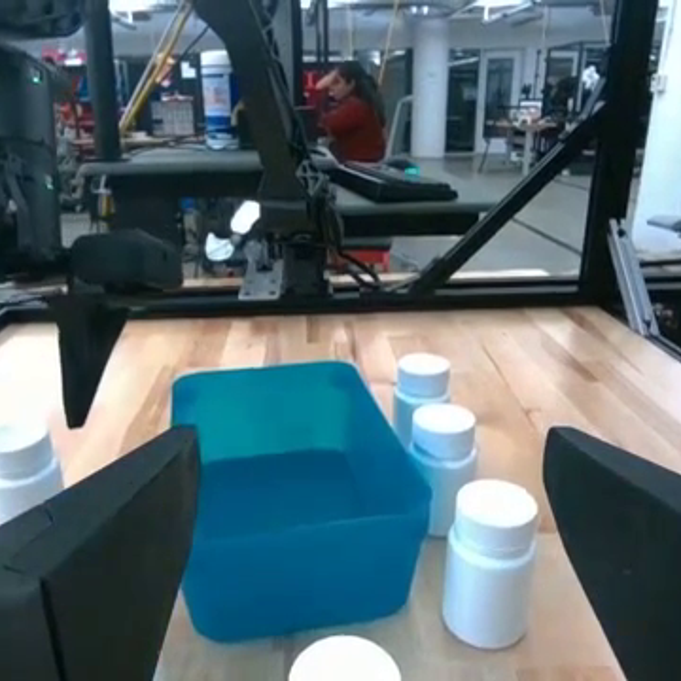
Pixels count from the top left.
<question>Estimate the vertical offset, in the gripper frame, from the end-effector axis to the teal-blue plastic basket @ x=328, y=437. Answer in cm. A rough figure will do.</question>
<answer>down: 17cm</answer>
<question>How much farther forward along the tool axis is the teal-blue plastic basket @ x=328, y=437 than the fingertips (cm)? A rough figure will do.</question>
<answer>32cm</answer>
